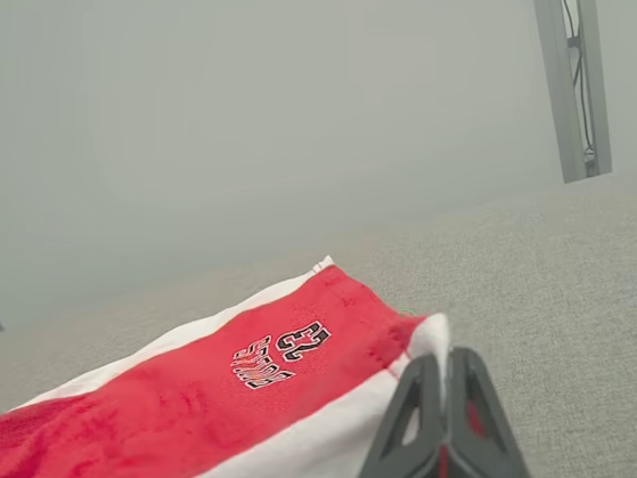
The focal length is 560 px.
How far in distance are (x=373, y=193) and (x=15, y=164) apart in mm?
490

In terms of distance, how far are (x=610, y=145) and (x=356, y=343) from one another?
1.825ft

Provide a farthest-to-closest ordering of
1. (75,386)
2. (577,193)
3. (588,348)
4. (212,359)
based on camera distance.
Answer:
(577,193) > (75,386) > (212,359) > (588,348)

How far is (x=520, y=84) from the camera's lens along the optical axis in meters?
0.699

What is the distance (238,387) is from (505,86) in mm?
544

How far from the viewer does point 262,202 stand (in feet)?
2.741

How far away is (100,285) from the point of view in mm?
947

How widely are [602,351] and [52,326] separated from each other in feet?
1.625

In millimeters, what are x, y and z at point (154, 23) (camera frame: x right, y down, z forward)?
(-188, -251, 764)

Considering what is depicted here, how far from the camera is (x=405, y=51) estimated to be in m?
0.714

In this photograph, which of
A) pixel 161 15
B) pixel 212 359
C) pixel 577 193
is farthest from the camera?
pixel 161 15

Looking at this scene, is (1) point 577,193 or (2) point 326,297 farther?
(1) point 577,193

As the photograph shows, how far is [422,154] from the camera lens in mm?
760

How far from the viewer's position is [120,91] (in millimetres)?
810

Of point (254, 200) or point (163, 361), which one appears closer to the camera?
point (163, 361)

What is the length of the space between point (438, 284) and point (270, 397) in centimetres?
13.5

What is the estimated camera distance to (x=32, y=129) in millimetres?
856

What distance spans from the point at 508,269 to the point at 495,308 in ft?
0.150

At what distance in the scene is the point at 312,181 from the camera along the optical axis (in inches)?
31.75

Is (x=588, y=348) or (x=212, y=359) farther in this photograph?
(x=212, y=359)

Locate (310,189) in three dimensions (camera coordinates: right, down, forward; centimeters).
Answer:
(-0.9, -6.5, 81.3)

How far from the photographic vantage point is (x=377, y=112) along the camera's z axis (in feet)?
2.459

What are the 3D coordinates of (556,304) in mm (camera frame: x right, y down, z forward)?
(134, 36, 302)
